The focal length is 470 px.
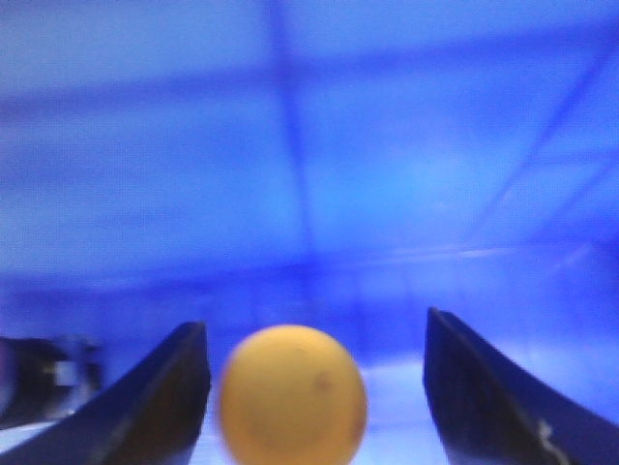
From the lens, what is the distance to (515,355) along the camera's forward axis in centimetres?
18.5

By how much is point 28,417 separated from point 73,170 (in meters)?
0.094

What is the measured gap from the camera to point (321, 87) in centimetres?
9.1

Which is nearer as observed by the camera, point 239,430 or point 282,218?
point 239,430

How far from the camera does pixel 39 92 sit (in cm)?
8.6

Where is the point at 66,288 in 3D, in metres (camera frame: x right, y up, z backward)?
(-0.097, -0.026, -0.187)

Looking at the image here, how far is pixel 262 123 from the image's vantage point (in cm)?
10.0

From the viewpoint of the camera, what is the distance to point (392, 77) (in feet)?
0.297

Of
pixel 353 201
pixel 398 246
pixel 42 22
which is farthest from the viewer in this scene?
pixel 398 246

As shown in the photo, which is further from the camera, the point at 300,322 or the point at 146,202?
the point at 300,322

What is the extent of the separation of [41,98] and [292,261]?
11.1cm

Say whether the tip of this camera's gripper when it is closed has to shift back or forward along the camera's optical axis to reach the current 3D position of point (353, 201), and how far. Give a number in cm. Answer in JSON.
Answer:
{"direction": "forward", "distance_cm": 2.0}

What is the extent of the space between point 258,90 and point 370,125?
0.027m

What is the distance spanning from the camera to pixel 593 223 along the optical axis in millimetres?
170

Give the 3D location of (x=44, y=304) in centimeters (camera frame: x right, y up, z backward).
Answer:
(-11.1, -3.4, -19.6)

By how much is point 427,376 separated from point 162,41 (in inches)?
3.66

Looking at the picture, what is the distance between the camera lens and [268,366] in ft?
0.381

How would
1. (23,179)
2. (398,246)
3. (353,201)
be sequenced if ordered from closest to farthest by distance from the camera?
(23,179)
(353,201)
(398,246)

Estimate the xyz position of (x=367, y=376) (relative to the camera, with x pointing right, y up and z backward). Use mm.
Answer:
(21, -60, -185)

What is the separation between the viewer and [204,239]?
0.505 feet

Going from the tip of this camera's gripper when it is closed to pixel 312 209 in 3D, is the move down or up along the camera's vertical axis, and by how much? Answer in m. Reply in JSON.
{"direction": "up", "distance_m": 0.036}

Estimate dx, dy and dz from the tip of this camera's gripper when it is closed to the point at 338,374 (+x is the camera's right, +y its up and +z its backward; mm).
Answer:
(5, -6, 0)

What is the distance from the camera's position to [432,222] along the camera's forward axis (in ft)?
0.517

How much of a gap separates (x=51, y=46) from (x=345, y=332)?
146 mm

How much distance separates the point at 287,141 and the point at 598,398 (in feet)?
0.515

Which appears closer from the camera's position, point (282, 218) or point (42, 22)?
point (42, 22)

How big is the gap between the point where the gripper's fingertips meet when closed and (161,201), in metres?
0.057
